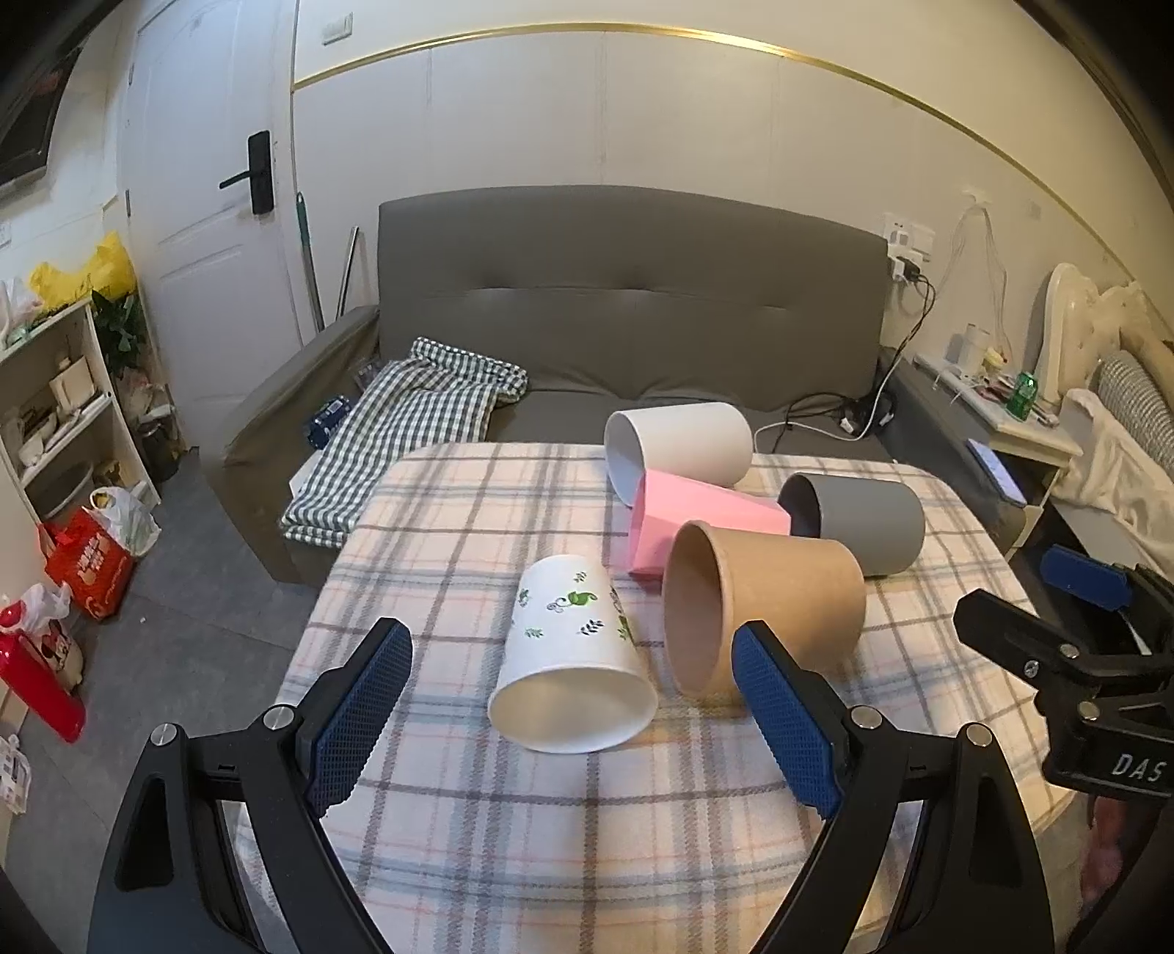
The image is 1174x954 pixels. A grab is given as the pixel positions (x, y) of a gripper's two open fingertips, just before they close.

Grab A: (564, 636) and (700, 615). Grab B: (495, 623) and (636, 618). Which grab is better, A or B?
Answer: B

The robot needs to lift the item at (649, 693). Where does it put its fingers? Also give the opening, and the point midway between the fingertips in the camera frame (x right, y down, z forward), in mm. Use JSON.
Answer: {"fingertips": [[485, 644], [646, 634]], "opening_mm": 76, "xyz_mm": [-2, 64, 203]}

